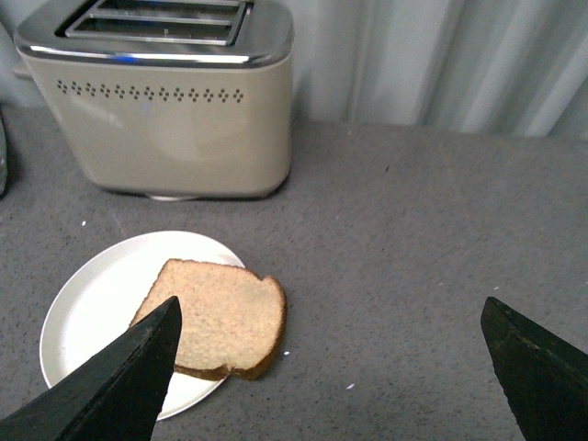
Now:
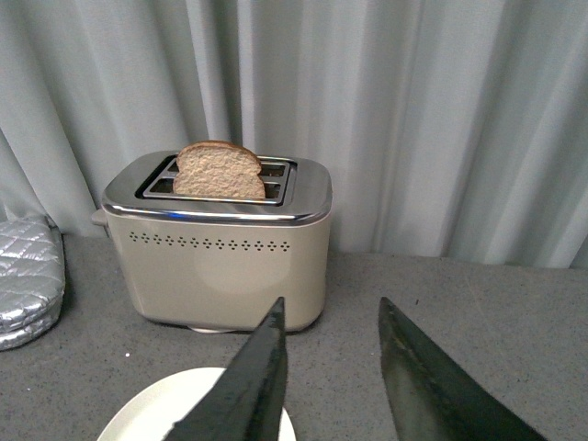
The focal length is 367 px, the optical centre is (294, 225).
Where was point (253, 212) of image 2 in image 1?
[198, 53]
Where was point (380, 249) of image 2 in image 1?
[354, 118]
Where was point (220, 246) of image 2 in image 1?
[164, 97]
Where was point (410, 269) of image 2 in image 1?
[383, 137]
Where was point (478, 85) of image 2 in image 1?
out of view
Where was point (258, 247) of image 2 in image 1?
[208, 97]
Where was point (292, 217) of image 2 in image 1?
[244, 59]
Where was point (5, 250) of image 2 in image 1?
out of view
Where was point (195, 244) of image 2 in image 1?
[135, 95]
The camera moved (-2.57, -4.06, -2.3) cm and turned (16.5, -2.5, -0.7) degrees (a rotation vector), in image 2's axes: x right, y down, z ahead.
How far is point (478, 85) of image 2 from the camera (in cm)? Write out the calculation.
Match in image 1: out of view, so can't triangulate
Estimated depth ~ 45.9 cm
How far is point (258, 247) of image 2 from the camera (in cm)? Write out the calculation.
Match in image 1: (208, 97)
Lens distortion: small
Corrected for the turn = (208, 97) rotated by (-16.5, 2.5, 0.7) degrees = (230, 207)
Shift in y = 207 - 247 = -40 px
Pixels from centre = 207 - 225 = -18 px
Depth = (focal length * move down - pixels from centre * move ahead) / shift = (367 * (-4.06) - (-18) * (-2.3)) / (-40) = (-1490.02 - 41.4) / (-40) = -1531.42 / (-40) = 38.3 cm
